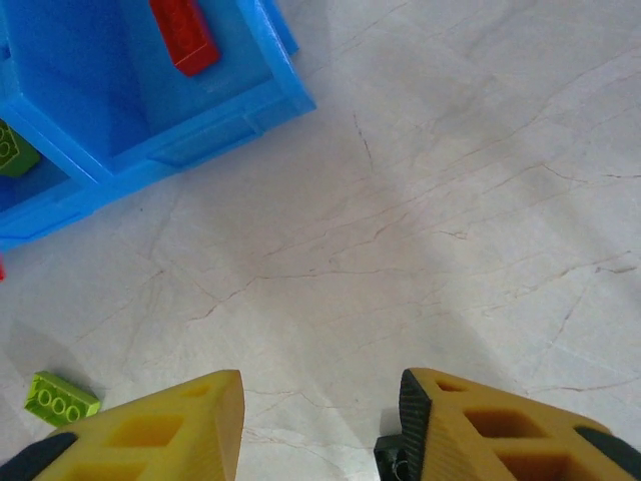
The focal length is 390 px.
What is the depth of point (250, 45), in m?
0.301
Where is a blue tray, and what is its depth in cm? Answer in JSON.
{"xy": [94, 92], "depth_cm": 27.3}
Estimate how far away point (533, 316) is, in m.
0.236
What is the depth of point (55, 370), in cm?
33.5
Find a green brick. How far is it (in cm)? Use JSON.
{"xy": [56, 401], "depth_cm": 31.8}
